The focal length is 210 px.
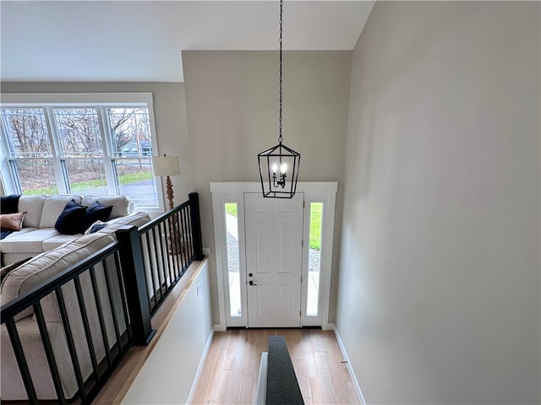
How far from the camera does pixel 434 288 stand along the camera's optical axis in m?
1.17

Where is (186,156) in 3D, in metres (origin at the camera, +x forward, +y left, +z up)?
(3.85, 1.51, 0.83)

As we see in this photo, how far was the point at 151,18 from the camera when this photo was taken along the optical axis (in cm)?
207

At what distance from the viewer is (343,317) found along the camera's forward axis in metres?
2.76

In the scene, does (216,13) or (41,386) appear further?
(216,13)

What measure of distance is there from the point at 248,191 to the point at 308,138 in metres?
0.97

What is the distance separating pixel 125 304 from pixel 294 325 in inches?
95.1

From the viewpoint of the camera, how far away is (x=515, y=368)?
0.76 m

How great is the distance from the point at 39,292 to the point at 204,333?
7.33 feet

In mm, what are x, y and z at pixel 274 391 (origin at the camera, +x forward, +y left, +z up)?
(577, -10, -511)

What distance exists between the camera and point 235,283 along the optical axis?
10.1ft

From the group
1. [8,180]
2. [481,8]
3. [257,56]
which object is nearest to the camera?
[481,8]

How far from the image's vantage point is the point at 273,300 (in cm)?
307

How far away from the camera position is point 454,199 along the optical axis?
1.04 m

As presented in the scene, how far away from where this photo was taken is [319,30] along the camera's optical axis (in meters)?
2.20

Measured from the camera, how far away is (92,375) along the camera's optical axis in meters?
1.29

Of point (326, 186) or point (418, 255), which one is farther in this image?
point (326, 186)

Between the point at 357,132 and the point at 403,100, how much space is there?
829 millimetres

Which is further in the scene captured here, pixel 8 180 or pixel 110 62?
pixel 8 180

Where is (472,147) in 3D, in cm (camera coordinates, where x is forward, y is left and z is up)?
(94, -88, 24)

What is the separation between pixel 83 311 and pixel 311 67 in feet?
9.46

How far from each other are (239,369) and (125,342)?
1574 mm

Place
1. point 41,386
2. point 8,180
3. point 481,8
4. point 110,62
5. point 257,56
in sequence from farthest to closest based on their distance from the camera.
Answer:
point 8,180, point 110,62, point 257,56, point 41,386, point 481,8
